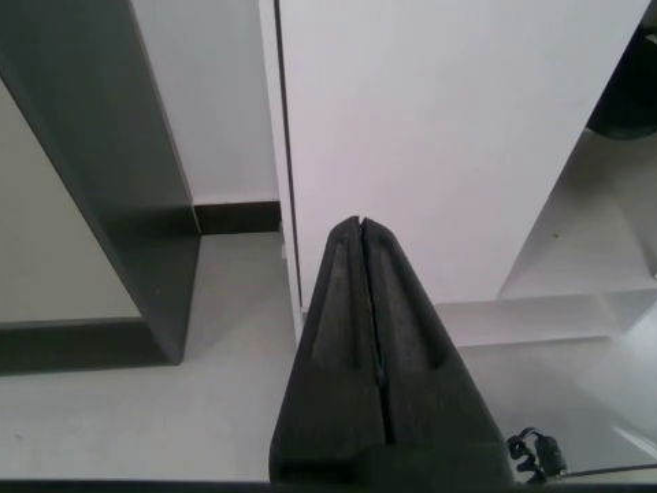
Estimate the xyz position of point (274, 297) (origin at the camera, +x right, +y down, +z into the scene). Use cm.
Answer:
(-8.6, 8.2, 71.8)

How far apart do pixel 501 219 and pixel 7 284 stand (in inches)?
20.44

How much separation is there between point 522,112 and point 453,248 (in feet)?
0.536

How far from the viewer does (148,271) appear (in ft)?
1.775

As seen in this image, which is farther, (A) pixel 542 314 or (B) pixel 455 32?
(A) pixel 542 314

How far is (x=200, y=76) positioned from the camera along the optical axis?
0.590 m

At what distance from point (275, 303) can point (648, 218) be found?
52.7cm

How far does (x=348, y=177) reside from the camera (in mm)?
396

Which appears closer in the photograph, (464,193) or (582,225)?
(464,193)

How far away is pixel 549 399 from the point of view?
618 mm

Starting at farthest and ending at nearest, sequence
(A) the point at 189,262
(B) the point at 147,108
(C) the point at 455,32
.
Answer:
(A) the point at 189,262 > (B) the point at 147,108 > (C) the point at 455,32

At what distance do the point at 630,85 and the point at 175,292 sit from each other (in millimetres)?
596

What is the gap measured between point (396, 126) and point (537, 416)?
1.529ft

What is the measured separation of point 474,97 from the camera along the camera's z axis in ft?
1.130

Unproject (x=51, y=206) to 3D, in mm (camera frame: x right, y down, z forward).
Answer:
(-249, -36, 400)

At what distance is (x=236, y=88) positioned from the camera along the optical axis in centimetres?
60.5

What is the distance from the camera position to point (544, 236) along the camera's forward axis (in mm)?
612

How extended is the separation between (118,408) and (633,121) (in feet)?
2.263

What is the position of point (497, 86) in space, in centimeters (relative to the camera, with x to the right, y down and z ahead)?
(12.7, -12.0, 33.9)

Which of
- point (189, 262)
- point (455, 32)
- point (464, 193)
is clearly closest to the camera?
point (455, 32)

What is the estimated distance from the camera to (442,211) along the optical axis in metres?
0.434

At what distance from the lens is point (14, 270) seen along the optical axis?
1.502 ft

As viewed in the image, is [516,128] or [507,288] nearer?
[516,128]
